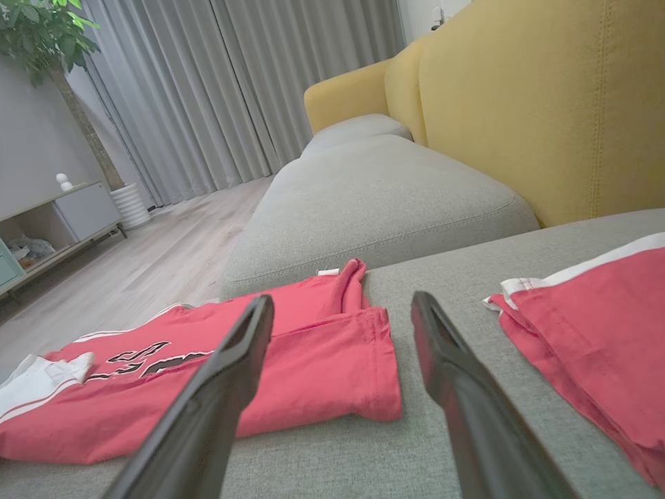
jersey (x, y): (310, 361)
